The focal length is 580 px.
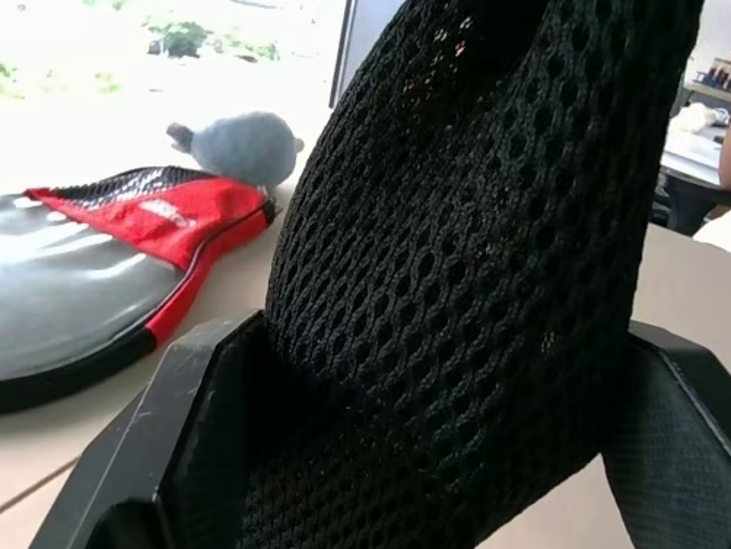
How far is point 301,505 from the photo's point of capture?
8.2cm

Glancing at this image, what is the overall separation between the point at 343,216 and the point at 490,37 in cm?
3.2

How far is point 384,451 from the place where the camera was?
72 millimetres

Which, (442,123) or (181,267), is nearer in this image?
(442,123)

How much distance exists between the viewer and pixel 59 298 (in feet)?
0.741

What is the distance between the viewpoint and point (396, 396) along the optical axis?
0.072 meters

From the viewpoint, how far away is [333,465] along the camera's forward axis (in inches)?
3.05

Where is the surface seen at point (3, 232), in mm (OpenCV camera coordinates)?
(-166, -19, 262)

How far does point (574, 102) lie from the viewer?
64 mm

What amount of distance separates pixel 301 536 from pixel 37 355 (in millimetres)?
154

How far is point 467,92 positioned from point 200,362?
0.051 meters

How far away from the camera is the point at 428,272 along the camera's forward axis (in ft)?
0.235

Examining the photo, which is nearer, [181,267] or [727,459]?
[727,459]

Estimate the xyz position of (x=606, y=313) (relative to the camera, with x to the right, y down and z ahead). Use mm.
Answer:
(28, 5, 68)

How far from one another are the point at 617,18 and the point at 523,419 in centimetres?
4.5

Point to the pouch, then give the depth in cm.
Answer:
[479, 235], 6.8 cm

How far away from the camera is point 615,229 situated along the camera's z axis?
6.5 cm

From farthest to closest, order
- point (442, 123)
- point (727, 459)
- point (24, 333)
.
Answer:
point (24, 333) > point (442, 123) > point (727, 459)
